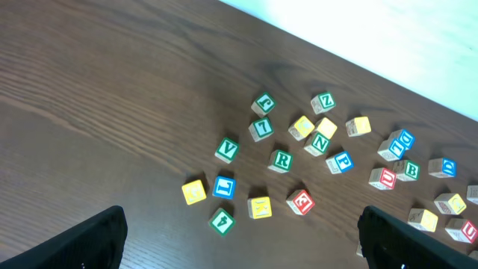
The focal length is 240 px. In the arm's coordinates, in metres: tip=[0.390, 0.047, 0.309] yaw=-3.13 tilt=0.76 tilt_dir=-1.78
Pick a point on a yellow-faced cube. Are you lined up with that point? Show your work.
Yellow-faced cube: at (258, 204)
Spot straight below the gripper: (199, 207)
Error right in the image ≈ 0.089 m
Error up in the image ≈ 0.006 m
Image right, in the arm's axes = (cos(yaw), sin(yaw)) = (cos(-3.13), sin(-3.13)) = (-1.000, -0.012)
Image up, in the arm's axes = (-sin(yaw), cos(yaw)) = (0.012, -1.000)
Move = error right × image right + error up × image up = 0.089 × (-1.000, -0.012) + 0.006 × (0.012, -1.000) = (-0.089, -0.007) m
Target = tip + move = (0.390, 0.047) + (-0.089, -0.007) = (0.301, 0.040) m
Distance to move = √((-0.089)² + (-0.007)²) = 0.089 m
Lined up (within 0.02 m)? 0.089 ≥ 0.02, so no
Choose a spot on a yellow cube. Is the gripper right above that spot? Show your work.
Yellow cube: at (193, 189)
Spot straight below the gripper: (199, 207)
Error right in the image ≈ -0.013 m
Error up in the image ≈ 0.027 m
Image right, in the arm's axes = (cos(yaw), sin(yaw)) = (cos(-3.13), sin(-3.13)) = (-1.000, -0.012)
Image up, in the arm's axes = (-sin(yaw), cos(yaw)) = (0.012, -1.000)
Move = error right × image right + error up × image up = -0.013 × (-1.000, -0.012) + 0.027 × (0.012, -1.000) = (0.013, -0.027) m
Target = tip + move = (0.390, 0.047) + (0.013, -0.027) = (0.403, 0.020) m
Distance to move = √(0.013² + (-0.027)²) = 0.030 m
Lined up (within 0.02 m)? 0.030 ≥ 0.02, so no
